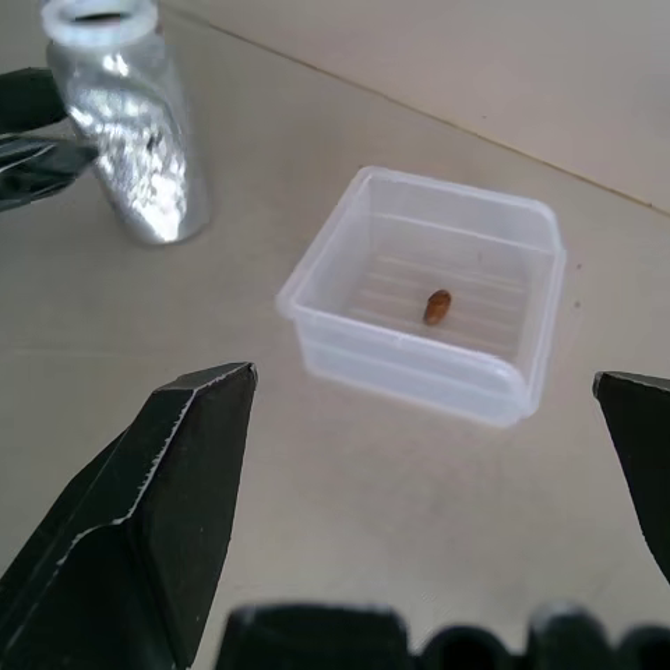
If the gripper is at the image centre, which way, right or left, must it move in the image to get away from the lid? right
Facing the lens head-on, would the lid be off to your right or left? right
